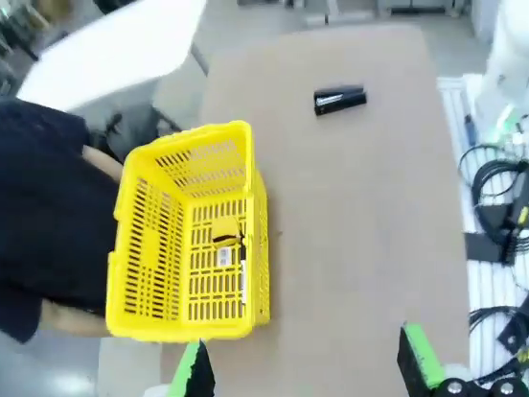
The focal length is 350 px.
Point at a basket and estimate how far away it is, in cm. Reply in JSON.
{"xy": [192, 235], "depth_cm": 73.3}
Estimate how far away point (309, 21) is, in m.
2.058
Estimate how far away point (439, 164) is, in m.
0.640
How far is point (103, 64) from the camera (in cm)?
112.3
